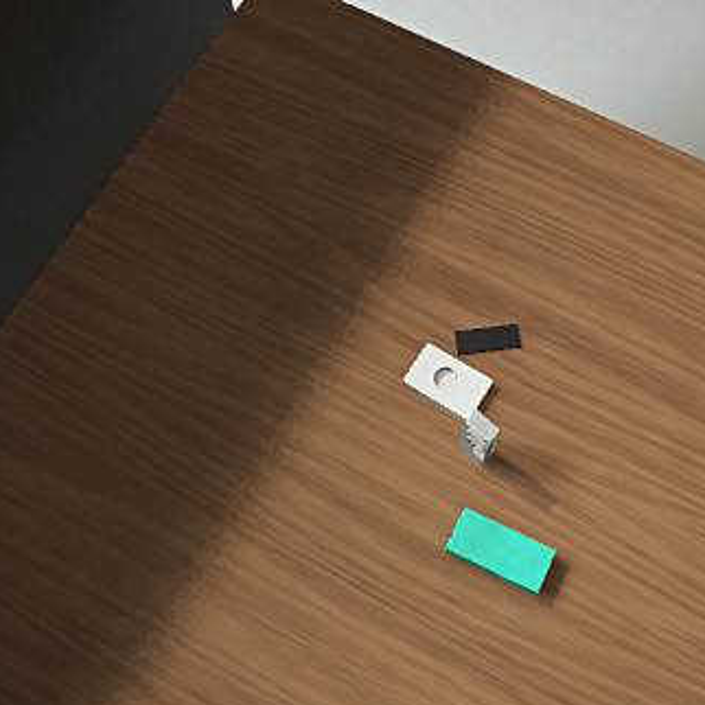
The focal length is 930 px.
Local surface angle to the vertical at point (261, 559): 90°
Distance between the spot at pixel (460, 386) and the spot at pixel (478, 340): 5.6 centimetres
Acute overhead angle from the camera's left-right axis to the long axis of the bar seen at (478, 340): 7°
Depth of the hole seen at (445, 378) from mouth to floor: 0.9 centimetres
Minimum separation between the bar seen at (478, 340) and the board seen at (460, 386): 0.8 centimetres
